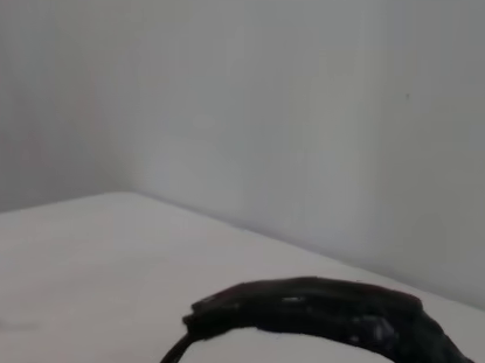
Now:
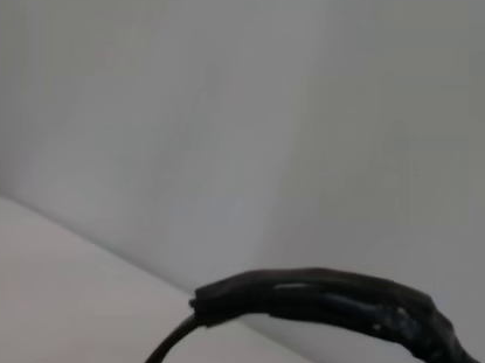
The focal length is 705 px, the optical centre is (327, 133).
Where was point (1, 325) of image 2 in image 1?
[148, 316]
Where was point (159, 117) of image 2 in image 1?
[242, 89]
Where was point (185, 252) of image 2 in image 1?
[297, 211]
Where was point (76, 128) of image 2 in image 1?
[172, 115]
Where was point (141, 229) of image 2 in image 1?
[253, 197]
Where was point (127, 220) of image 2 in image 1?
[238, 190]
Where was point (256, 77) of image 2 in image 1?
[323, 30]
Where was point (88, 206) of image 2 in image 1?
[200, 184]
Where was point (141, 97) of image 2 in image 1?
[222, 73]
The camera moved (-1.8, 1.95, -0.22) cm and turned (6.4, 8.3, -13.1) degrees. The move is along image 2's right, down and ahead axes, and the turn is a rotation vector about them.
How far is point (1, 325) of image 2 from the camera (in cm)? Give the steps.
Same point in image 1: (148, 316)
Lens distortion: too large to triangulate
Estimated depth ≈ 49.0 cm
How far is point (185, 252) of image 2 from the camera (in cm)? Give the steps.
Same point in image 1: (297, 211)
Lens distortion: small
Without the rotation = (297, 211) rotated by (-6.4, -8.3, 13.1) degrees = (166, 273)
Parallax in y = 273 − 252 = 21 px
Pixels from centre = 273 − 133 = 140 px
Depth = (focal length × move down − pixels from centre × move ahead) / parallax = (705 × 1.95 − 140 × (-0.22)) / 21 = (1374.75 − (-30.8)) / 21 = 1405.55 / 21 = 66.9 cm
